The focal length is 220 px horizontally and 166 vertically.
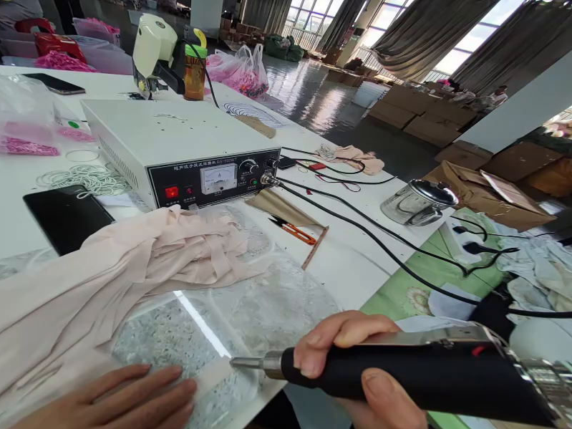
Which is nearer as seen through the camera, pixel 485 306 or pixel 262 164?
pixel 262 164

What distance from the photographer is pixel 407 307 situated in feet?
1.584

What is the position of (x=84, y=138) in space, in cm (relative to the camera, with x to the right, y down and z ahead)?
(-42.8, -21.7, 41.6)

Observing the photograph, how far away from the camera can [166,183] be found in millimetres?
292

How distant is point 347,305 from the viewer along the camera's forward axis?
0.345m

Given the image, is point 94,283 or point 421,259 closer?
point 94,283

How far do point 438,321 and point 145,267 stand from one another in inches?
20.86

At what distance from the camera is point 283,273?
33.9cm

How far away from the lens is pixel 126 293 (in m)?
0.216

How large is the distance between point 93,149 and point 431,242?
903 millimetres

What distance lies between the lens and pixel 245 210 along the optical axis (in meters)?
0.414

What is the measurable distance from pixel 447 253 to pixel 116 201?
81.1cm

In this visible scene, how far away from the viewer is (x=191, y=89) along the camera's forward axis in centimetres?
73.3

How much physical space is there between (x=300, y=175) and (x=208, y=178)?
12.47 inches

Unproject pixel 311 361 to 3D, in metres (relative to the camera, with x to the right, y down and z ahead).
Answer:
(0.016, 0.132, 0.159)

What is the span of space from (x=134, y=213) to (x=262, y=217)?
220mm

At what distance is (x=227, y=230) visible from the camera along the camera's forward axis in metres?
0.344

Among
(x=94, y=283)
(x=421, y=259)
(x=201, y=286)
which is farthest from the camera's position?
(x=421, y=259)

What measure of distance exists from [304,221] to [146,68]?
2.260ft

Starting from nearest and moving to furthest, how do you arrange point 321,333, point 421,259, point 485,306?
point 321,333, point 485,306, point 421,259

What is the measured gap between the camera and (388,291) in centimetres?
48.8

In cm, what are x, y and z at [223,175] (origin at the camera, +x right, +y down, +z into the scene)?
(-10.5, -8.4, 35.6)
